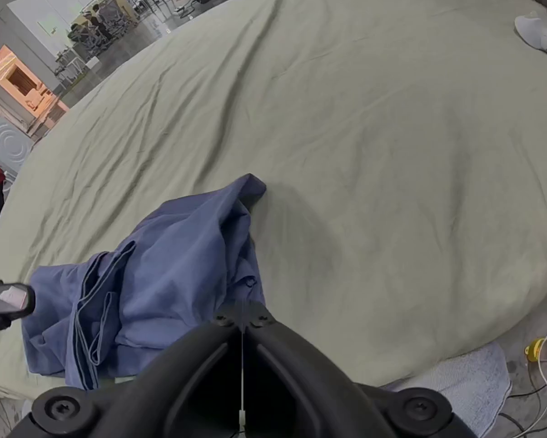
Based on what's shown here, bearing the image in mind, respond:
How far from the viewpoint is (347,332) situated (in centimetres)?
16.9

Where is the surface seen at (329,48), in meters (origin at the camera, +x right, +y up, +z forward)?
(0.092, 0.253, 0.331)

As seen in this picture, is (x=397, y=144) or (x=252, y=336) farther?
(x=397, y=144)

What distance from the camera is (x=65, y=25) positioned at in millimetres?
3690

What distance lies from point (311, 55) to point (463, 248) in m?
0.331

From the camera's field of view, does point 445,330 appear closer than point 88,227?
Yes

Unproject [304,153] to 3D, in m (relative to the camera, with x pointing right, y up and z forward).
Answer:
(0.032, 0.065, 0.255)

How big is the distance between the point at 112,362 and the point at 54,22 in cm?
783.8

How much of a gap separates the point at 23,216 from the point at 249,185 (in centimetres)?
75.2

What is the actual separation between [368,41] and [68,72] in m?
6.837

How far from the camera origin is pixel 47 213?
1.402 feet

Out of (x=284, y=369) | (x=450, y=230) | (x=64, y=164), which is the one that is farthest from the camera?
(x=64, y=164)

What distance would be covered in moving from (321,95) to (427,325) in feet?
0.866

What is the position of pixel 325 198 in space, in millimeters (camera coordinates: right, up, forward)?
(46, 17, 224)

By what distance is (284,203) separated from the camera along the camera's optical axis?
23.6 cm

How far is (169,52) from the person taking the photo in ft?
2.027

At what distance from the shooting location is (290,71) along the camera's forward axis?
0.333 metres

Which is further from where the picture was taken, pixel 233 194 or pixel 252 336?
pixel 233 194

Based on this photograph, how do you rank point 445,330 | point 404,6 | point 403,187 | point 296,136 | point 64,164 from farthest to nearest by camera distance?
1. point 64,164
2. point 404,6
3. point 296,136
4. point 403,187
5. point 445,330

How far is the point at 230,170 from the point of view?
27.9 centimetres

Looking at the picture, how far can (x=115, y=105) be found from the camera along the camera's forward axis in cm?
56.4

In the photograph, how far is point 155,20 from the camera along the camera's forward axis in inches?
144.70

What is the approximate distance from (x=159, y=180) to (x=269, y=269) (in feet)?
0.673
